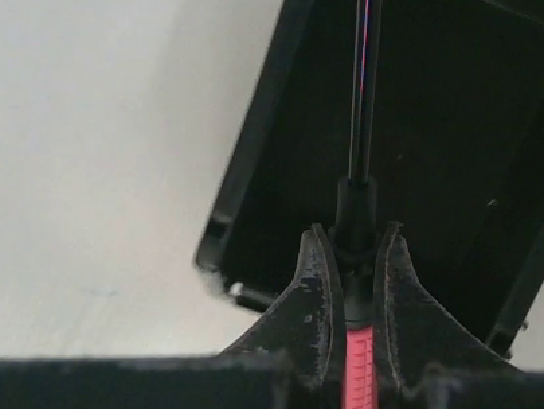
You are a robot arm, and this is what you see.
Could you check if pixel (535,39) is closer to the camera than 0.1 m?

Nope.

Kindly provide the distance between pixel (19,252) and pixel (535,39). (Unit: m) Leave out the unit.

0.285

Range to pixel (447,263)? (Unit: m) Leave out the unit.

0.270

